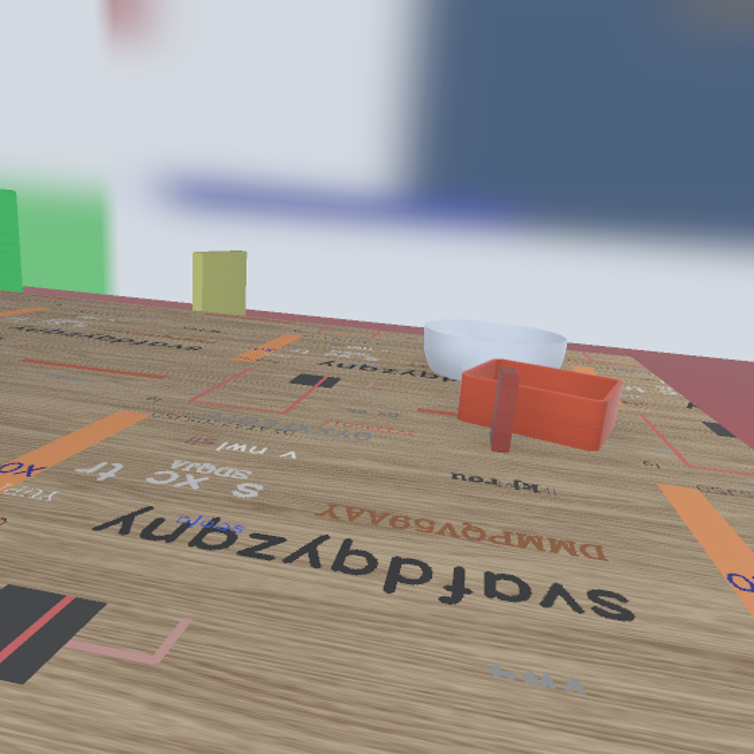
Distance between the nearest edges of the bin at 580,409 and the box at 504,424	2.0 centimetres
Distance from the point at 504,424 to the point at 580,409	6.0 centimetres
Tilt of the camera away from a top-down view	76 degrees
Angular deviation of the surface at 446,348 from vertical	5 degrees
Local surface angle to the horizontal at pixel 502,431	90 degrees
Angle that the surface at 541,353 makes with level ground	88 degrees
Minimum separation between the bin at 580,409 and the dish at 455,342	3.3 centimetres
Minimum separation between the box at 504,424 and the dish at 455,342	14.9 centimetres
